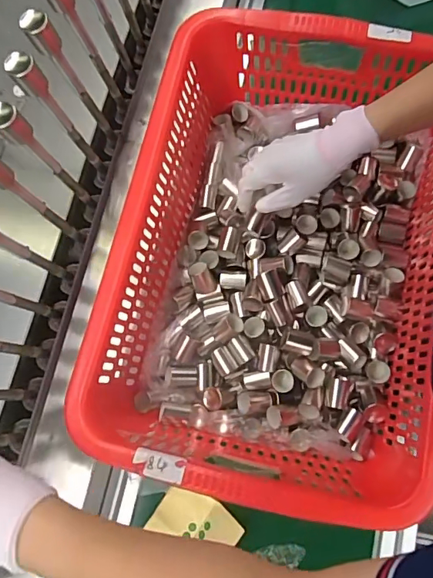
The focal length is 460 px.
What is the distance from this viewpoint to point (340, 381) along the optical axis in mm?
522

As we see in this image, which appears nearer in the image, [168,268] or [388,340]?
[388,340]

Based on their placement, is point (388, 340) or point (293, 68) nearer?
point (388, 340)

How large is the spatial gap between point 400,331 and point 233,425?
22.6 centimetres

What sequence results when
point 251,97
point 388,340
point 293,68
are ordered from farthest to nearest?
point 251,97
point 293,68
point 388,340

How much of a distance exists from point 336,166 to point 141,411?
36.2 cm

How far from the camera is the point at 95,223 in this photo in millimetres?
640

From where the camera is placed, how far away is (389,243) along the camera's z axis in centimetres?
57.6

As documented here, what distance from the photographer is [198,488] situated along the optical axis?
430 millimetres

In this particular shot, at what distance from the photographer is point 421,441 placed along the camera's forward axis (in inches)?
16.47

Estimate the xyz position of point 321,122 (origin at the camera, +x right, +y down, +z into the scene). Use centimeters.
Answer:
(15.1, -23.3, 62.2)

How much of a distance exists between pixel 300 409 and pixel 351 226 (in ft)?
0.804

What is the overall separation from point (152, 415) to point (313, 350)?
0.671 feet

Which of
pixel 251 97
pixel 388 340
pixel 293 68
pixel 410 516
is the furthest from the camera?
pixel 251 97

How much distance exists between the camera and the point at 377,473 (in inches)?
19.24

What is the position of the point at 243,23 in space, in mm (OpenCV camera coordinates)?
(36, -318, 538)

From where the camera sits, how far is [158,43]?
69.3 centimetres

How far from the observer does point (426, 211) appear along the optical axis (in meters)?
0.522

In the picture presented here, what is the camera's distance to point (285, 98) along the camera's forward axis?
62.4 centimetres

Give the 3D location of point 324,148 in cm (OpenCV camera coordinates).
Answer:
(12.1, -15.3, 48.2)

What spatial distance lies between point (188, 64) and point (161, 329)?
0.322 metres

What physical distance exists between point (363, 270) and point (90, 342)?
33.8 cm
